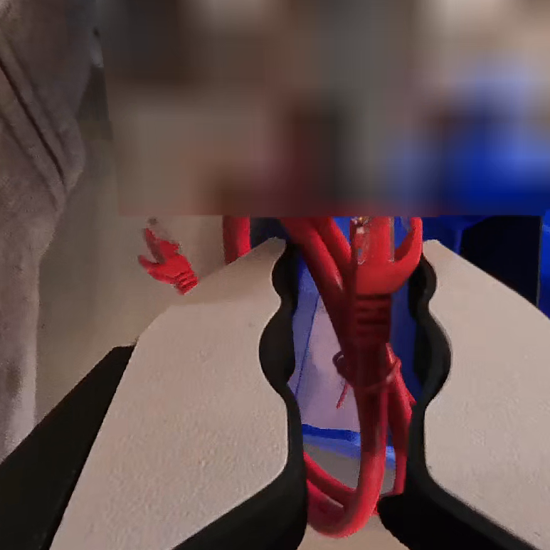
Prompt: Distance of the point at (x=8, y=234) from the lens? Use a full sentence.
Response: Measured from the camera, the point at (x=8, y=234) is 157 millimetres away.

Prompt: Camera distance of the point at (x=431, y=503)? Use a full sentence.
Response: Relative to the camera, the point at (x=431, y=503) sits at a depth of 68 millimetres.

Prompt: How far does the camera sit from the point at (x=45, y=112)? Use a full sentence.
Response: The point at (x=45, y=112) lies at roughly 169 millimetres from the camera.

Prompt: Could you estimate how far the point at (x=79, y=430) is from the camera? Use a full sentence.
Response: Along the camera's viewing axis, the point at (x=79, y=430) is 84 millimetres out.

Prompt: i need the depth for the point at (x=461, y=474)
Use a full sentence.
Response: The point at (x=461, y=474) is at a depth of 70 millimetres.

